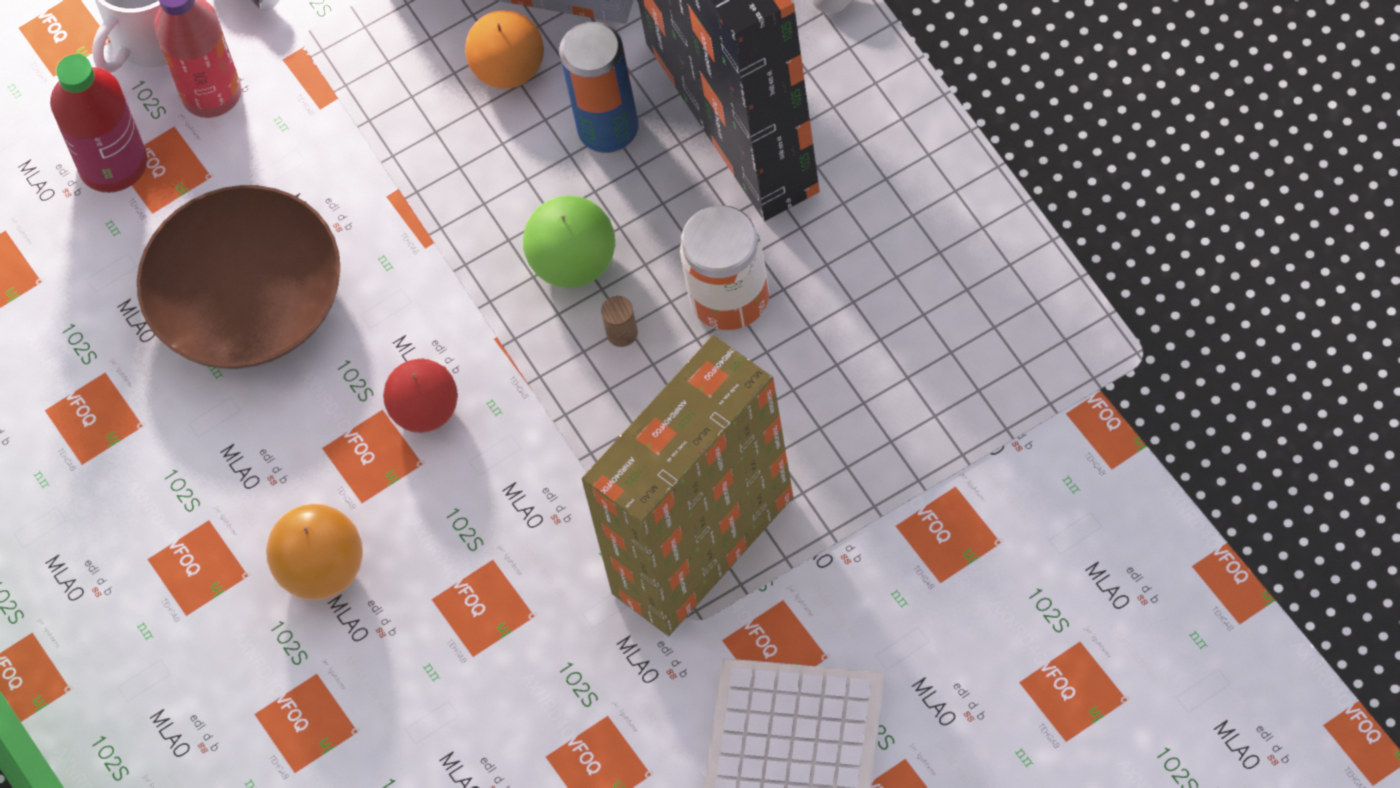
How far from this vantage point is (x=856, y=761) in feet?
11.416

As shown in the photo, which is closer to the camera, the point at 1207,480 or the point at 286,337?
the point at 286,337

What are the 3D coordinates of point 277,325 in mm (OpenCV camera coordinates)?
(-355, -57, 3719)

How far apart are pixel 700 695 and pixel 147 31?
774 mm

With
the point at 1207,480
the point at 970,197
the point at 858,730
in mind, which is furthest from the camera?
the point at 1207,480

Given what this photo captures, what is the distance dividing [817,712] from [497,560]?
0.989 ft

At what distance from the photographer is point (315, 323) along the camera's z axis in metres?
3.671

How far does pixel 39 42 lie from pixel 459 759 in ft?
2.594

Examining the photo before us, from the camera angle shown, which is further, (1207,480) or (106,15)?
(1207,480)

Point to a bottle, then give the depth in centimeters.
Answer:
[97,125], 370.2 centimeters

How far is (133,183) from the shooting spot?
3.799m

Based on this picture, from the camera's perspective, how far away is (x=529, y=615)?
11.749 feet

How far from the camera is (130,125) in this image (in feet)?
12.292

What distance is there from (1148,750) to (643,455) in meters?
0.467

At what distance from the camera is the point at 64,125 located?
12.158 feet

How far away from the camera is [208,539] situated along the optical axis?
3.639 meters

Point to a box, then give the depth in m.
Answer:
[742,89], 3.533 m

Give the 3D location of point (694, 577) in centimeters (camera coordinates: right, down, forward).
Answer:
(-0.4, 14.6, 352.8)

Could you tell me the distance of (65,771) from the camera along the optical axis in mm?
3556
